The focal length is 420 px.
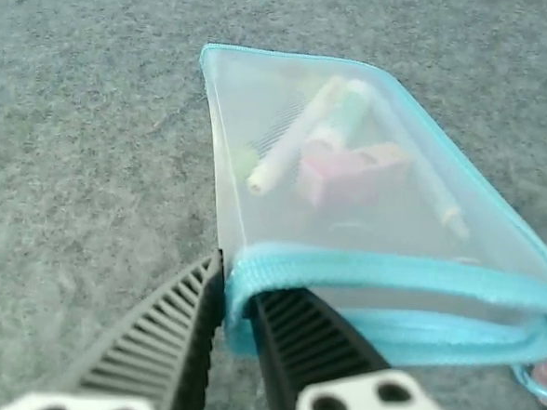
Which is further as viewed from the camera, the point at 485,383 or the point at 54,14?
the point at 54,14

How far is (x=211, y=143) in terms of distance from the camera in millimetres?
256

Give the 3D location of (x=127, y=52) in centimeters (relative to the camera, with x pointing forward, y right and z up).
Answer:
(30.4, -10.5, 11.0)

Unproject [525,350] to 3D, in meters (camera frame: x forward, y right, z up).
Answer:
(0.150, 0.090, -0.052)

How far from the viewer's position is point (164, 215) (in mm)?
225

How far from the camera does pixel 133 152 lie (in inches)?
9.79

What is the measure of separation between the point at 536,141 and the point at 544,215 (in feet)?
0.194

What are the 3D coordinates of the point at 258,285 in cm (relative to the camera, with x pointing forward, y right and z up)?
(11.2, -0.4, -2.2)

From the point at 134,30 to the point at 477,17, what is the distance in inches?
10.99

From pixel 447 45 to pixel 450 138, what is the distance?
0.350 feet

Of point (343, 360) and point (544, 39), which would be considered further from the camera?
point (544, 39)

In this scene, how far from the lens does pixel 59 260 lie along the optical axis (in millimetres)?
206

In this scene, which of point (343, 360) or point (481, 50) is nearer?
point (343, 360)

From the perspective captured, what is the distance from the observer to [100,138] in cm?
25.3

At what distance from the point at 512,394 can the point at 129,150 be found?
23.1cm

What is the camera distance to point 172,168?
0.243 m

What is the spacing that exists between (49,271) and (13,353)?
0.129 feet

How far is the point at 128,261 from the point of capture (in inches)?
8.18

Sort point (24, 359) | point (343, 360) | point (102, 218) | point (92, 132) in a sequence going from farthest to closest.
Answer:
point (92, 132) → point (102, 218) → point (24, 359) → point (343, 360)

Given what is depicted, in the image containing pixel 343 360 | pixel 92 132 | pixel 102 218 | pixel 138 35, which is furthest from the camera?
pixel 138 35

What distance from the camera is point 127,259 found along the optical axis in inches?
8.20

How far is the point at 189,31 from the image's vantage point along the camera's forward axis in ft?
1.065

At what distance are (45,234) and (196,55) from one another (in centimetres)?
16.7
